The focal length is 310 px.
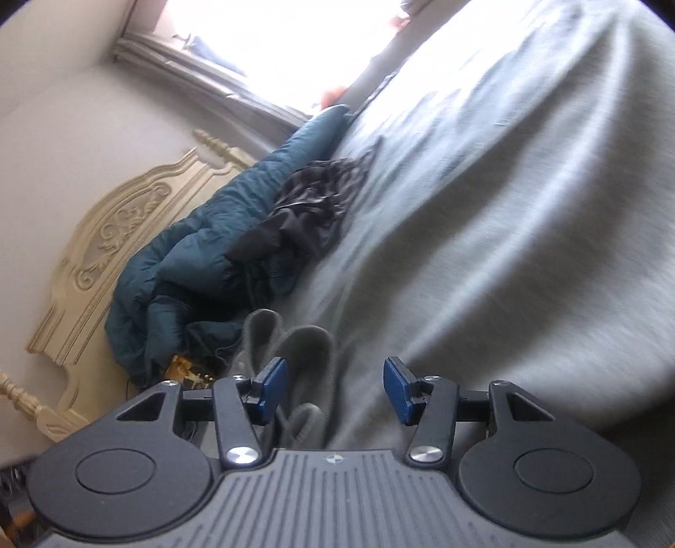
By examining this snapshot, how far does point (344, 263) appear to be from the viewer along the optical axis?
0.387 m

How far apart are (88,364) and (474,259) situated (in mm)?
1227

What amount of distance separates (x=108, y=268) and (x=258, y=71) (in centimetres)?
176.1

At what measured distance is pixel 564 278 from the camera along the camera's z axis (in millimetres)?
107

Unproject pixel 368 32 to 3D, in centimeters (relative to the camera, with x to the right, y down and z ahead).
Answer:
(24.9, -193.8, 177.2)

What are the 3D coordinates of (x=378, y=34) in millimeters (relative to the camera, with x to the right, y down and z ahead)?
(325, -1906, 1761)

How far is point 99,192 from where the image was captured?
1215 millimetres

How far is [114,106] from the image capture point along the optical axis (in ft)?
4.845

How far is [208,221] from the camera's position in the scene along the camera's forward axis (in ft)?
3.003

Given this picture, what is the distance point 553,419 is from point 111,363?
1245 millimetres

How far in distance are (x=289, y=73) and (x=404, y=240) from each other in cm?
242.5

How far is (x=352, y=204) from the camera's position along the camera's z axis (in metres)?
0.535

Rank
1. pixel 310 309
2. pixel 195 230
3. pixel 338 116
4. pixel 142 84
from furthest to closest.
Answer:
pixel 142 84, pixel 338 116, pixel 195 230, pixel 310 309

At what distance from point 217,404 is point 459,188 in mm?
201

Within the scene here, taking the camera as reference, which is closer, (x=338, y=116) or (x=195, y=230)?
(x=195, y=230)

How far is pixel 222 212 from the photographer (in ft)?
3.057

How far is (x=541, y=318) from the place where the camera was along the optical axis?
0.112m

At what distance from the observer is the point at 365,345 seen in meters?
0.218

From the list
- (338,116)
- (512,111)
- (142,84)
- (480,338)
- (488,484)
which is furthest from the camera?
(142,84)

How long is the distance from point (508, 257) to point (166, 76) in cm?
257.3

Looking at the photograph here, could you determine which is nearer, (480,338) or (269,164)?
(480,338)

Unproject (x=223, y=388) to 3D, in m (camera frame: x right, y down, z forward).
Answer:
(-0.033, 0.029, 0.086)

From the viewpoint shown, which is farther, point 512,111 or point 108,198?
point 108,198
